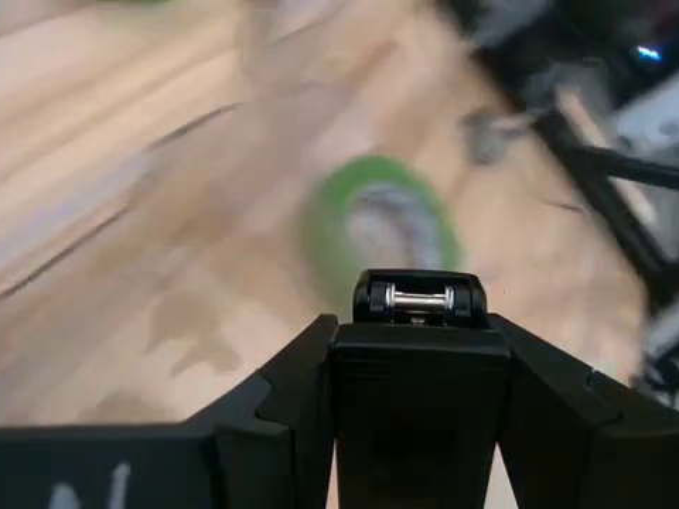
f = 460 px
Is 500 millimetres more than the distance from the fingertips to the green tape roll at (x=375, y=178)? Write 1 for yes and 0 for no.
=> 1
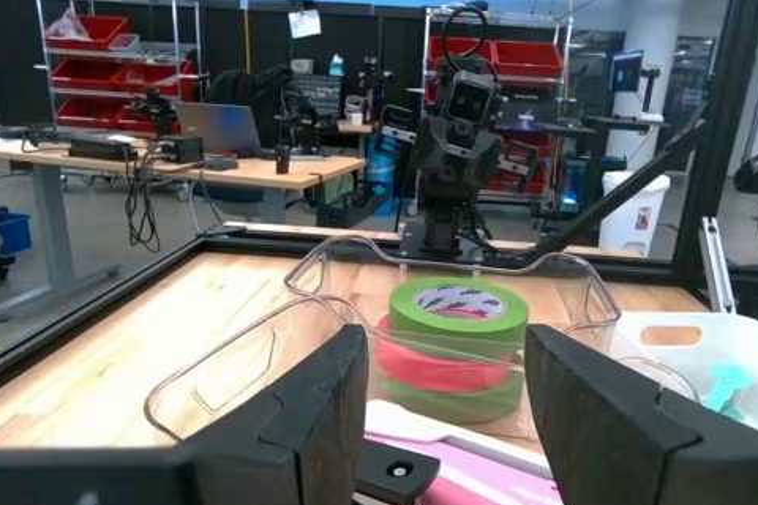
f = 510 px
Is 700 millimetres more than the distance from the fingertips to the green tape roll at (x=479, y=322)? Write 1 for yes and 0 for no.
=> 1
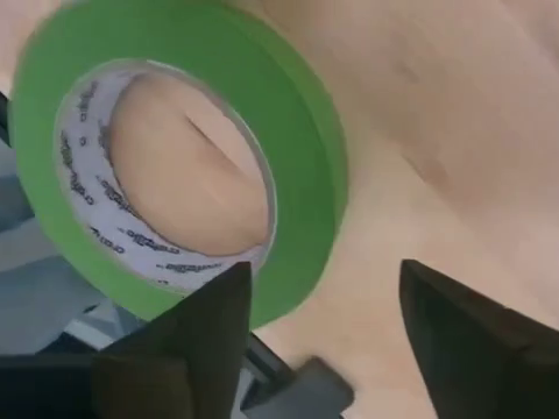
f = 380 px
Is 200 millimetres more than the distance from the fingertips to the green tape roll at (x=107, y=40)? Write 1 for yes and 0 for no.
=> 1
